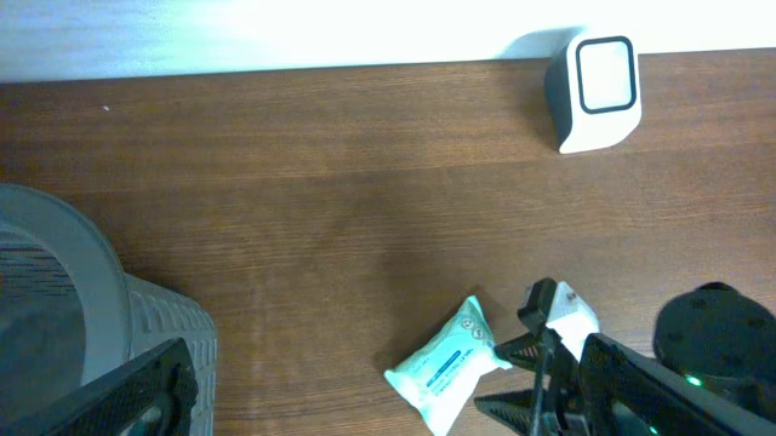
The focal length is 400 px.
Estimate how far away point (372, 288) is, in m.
0.458
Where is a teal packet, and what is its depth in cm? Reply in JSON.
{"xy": [434, 379], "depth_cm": 41.5}
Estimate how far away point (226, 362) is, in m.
0.430
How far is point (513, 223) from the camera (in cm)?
48.8
